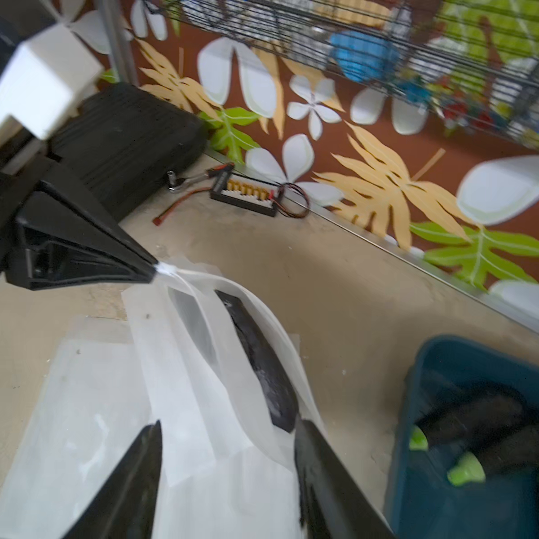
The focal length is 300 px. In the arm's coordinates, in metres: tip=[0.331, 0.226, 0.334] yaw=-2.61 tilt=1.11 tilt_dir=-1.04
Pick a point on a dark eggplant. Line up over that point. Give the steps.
Dark eggplant: pixel (492, 407)
Spot straight below the gripper: (225, 495)
Gap right in the picture ≈ 0.316 m
Gap up in the picture ≈ 0.081 m
Picture right, in the arm's axes = (cos(yaw), sin(yaw)) = (cos(-2.61), sin(-2.61)) = (-0.862, -0.507)
Picture up, in the arm's axes = (-sin(yaw), cos(yaw)) = (0.507, -0.862)
Move = gap right · picture right + gap up · picture up = 0.316 · (-0.862, -0.507) + 0.081 · (0.507, -0.862) = (-0.231, -0.230) m
Goal = tip + move = (0.331, 0.226) + (-0.231, -0.230) = (0.100, -0.004) m
Distance to move = √((-0.231)² + (-0.230)²) = 0.326 m
Lined up to begin with (within 0.02 m)? 0.326 ≥ 0.02, so no
